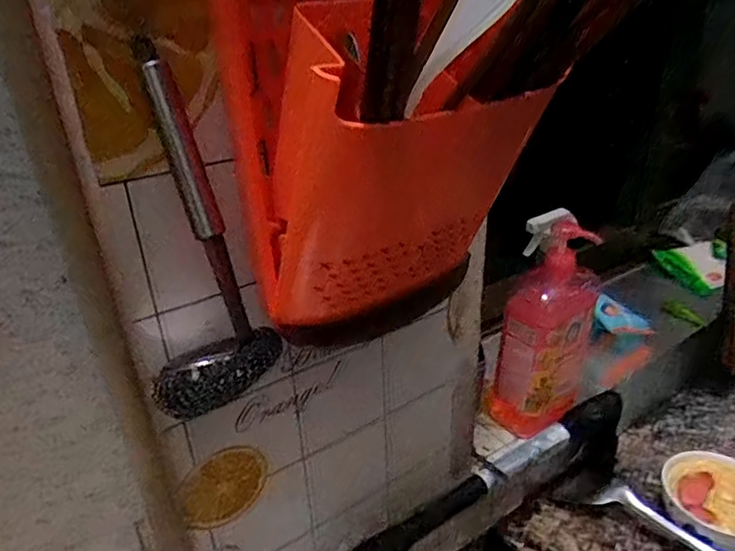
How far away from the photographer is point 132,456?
391 millimetres

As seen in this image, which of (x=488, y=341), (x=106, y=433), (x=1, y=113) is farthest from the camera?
(x=488, y=341)

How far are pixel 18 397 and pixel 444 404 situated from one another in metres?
0.39

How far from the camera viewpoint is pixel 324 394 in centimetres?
48.0

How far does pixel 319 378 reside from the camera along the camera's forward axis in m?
0.47

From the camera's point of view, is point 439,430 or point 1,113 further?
point 439,430

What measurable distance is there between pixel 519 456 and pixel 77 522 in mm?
495

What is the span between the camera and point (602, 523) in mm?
739

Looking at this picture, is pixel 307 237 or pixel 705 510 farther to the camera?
pixel 705 510

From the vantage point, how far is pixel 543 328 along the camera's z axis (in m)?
0.64

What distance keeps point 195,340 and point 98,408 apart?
0.07m

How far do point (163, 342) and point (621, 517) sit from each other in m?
0.66

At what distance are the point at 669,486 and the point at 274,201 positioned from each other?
67.7cm

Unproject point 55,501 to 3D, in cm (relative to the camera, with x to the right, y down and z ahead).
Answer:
(-20.8, 15.1, 37.1)

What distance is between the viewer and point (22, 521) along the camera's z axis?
361 millimetres

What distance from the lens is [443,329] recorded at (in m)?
0.54

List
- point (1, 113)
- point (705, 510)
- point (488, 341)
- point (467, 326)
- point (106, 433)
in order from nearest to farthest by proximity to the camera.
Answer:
point (1, 113) → point (106, 433) → point (467, 326) → point (705, 510) → point (488, 341)

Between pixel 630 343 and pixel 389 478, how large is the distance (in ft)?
1.63

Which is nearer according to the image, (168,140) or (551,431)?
(168,140)

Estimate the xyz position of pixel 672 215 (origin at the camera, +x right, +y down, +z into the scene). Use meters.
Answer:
(0.633, -0.125, 1.161)

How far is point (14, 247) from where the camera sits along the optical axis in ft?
1.00

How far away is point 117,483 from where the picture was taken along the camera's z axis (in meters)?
0.39

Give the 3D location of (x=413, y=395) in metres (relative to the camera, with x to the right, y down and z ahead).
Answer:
(0.046, 0.119, 0.553)
